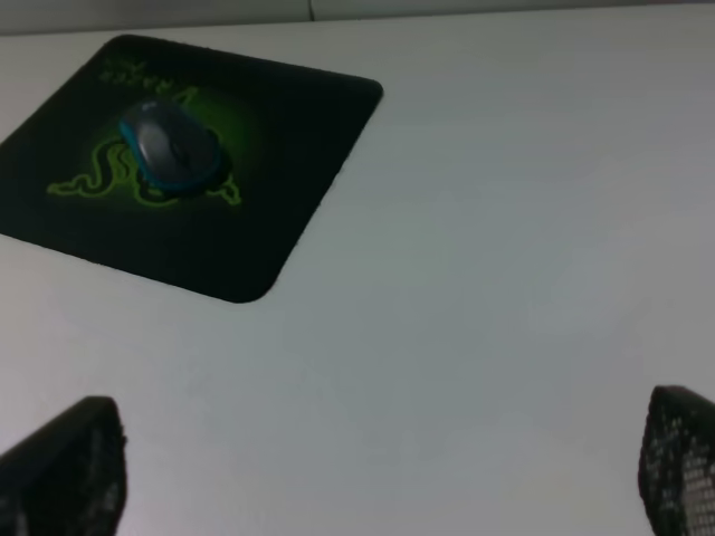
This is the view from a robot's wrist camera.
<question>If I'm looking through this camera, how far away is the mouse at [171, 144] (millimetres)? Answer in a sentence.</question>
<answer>Seen from the camera, the mouse at [171, 144] lies at a depth of 486 millimetres.</answer>
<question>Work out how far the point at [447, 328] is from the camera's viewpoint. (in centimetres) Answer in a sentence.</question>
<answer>The range from the camera to the point at [447, 328] is 41.7 centimetres.</answer>
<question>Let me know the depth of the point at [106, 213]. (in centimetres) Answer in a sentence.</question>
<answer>The z-distance from the camera to the point at [106, 213] is 49.9 centimetres.</answer>
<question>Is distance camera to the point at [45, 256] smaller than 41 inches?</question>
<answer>yes</answer>
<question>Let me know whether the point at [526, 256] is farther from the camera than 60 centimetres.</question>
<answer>no</answer>
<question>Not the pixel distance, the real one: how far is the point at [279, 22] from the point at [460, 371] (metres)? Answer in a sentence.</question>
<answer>The real-world distance between the point at [279, 22] and the point at [460, 371] is approximately 0.401 metres.</answer>
